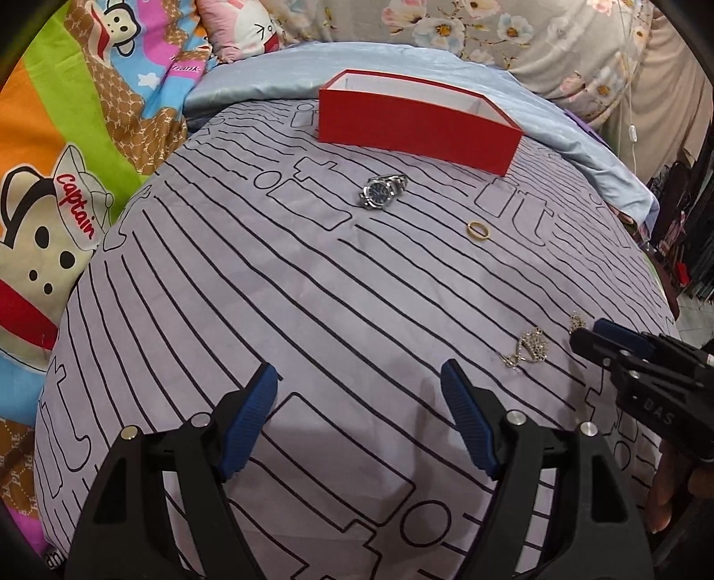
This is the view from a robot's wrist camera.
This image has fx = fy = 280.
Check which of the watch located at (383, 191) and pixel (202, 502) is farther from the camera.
watch located at (383, 191)
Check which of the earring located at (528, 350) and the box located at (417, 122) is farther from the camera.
box
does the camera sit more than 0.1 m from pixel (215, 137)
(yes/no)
Yes.
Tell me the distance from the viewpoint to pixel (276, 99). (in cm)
39.0
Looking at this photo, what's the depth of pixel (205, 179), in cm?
22.7
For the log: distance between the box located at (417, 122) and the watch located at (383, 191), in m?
0.108
